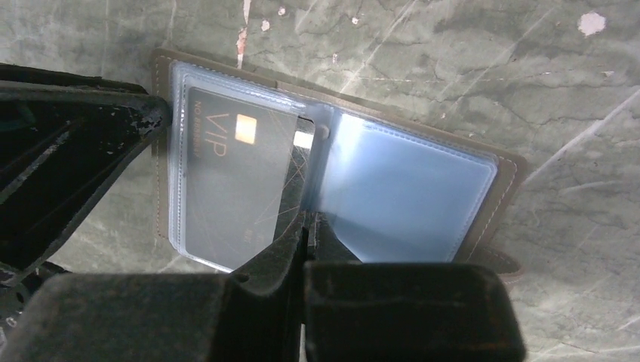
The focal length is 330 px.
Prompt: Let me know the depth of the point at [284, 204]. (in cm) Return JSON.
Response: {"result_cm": 14.9}

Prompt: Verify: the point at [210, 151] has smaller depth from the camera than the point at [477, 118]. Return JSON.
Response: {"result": false}

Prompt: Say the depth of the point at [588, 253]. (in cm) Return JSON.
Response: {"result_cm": 13.1}

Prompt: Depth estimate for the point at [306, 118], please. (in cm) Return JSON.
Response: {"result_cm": 13.4}

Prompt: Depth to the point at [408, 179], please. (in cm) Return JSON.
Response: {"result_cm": 13.6}

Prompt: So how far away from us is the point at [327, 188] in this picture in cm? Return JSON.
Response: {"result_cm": 14.7}

